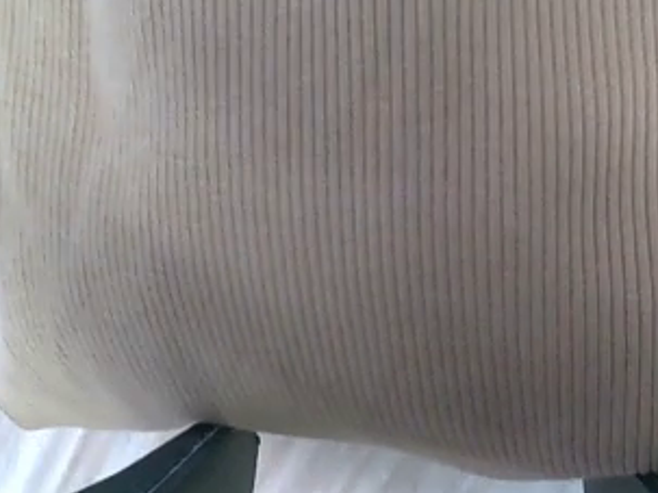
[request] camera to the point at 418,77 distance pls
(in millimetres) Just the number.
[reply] 124
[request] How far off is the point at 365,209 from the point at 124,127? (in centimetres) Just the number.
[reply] 4.2
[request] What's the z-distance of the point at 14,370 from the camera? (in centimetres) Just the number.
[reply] 16.9
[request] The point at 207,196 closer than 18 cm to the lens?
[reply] Yes
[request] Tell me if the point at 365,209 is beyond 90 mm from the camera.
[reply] Yes
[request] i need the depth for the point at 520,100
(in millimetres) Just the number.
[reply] 121
